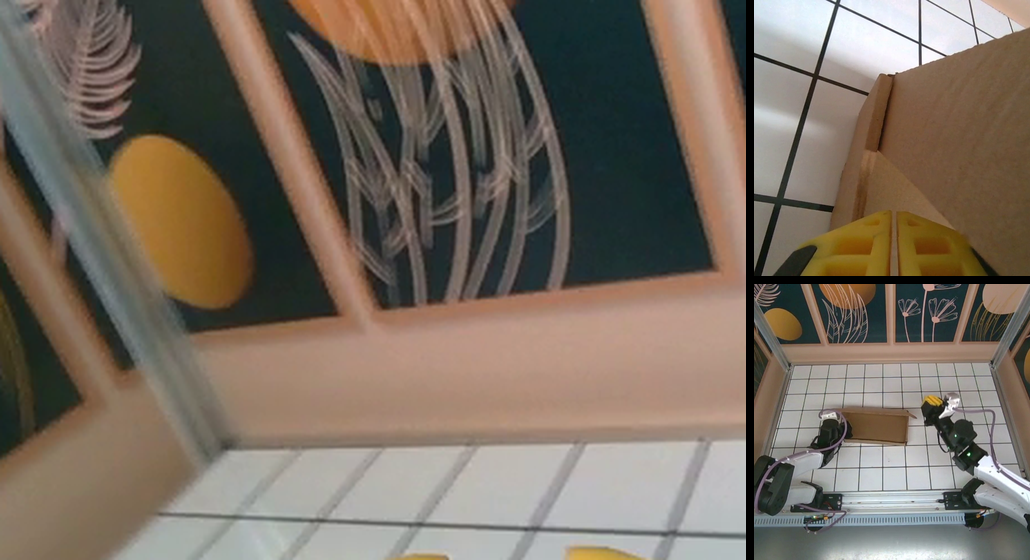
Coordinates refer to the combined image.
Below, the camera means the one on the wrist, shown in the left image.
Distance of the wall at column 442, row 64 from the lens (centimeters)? 63.4 cm
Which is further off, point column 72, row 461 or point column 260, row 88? Point column 72, row 461
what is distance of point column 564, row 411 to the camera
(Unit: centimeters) 71.8 cm
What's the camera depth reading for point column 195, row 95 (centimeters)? 78.2 cm
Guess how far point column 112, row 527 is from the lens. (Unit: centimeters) 88.1 cm
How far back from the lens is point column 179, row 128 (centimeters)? 81.1 cm
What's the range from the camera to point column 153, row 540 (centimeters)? 81.2 cm
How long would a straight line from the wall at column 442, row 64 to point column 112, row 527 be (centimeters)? 55.1 cm
